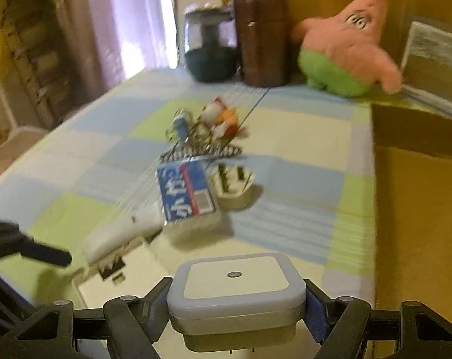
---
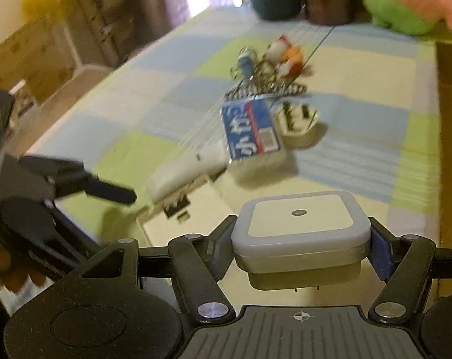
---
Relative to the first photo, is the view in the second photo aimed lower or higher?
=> lower
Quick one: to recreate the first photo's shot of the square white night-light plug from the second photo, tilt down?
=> no
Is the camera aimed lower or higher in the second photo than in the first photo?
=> lower
